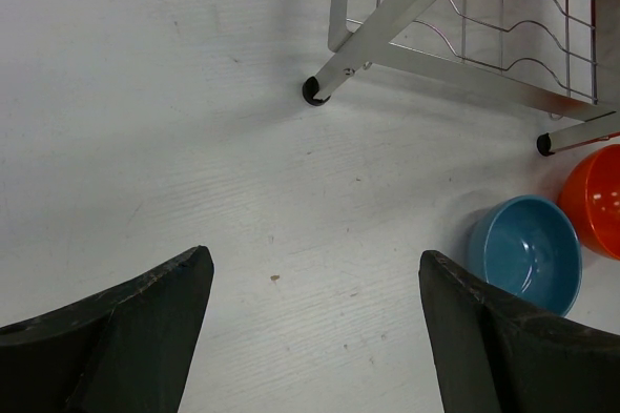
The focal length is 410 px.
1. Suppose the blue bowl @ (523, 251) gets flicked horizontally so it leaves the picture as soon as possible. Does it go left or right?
right
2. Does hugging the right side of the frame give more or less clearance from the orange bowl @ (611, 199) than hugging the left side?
less
